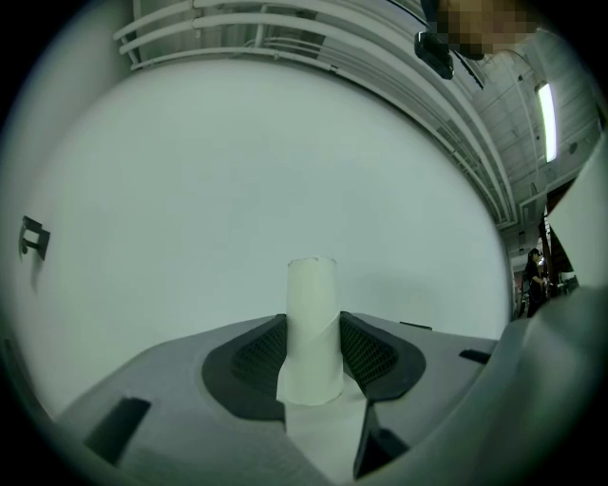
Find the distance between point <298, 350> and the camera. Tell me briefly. Estimated at 0.096m.
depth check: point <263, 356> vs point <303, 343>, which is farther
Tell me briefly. Point <303, 343>, by depth.
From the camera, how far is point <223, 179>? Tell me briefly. I'd say 0.269m.
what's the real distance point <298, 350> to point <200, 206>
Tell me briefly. Approximately 0.294m.
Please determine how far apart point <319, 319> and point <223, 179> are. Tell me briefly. Approximately 0.318m.
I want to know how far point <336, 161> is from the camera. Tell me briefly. It's about 0.376m away.
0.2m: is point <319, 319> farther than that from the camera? No
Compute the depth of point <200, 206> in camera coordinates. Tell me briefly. 0.242m, roughly.
